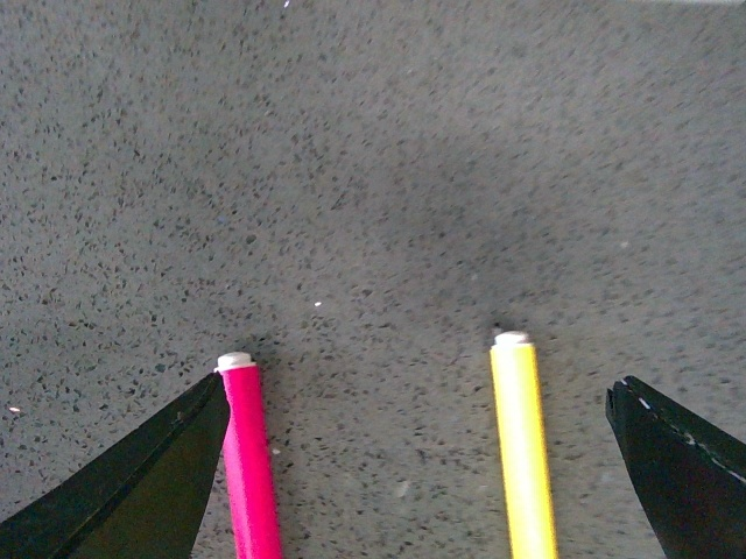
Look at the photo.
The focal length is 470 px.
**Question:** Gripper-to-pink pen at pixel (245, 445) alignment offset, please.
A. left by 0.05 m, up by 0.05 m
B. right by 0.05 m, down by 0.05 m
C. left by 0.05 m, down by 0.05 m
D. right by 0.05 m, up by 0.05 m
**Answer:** C. left by 0.05 m, down by 0.05 m

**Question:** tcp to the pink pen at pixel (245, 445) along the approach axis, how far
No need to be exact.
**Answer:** 0.03 m

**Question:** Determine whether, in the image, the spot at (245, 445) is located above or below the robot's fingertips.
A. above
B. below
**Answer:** B. below

